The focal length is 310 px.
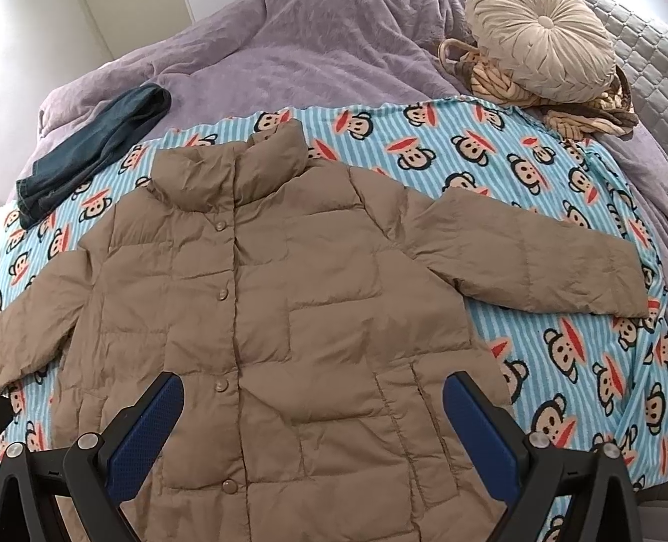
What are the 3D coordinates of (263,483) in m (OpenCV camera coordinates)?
(-0.063, 0.197, 0.229)

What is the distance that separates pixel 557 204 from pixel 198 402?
0.59 meters

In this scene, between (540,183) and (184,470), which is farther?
(540,183)

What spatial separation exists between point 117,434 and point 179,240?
34.8 cm

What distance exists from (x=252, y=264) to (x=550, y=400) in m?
0.40

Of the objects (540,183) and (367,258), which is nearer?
(367,258)

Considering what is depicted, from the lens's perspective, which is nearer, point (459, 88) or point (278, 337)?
point (278, 337)

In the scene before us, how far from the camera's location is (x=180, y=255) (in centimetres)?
35.9

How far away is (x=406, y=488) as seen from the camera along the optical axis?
224 mm

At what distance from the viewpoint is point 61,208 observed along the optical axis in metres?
0.44

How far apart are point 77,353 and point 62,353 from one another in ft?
0.18

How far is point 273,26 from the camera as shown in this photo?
0.68m

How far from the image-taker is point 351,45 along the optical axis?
62.9 centimetres

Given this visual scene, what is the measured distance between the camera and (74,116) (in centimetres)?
59.5

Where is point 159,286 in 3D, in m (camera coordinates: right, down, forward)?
(-0.215, 0.017, 0.336)

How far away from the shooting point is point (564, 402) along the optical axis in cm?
27.3

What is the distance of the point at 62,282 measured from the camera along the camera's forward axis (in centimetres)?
32.4

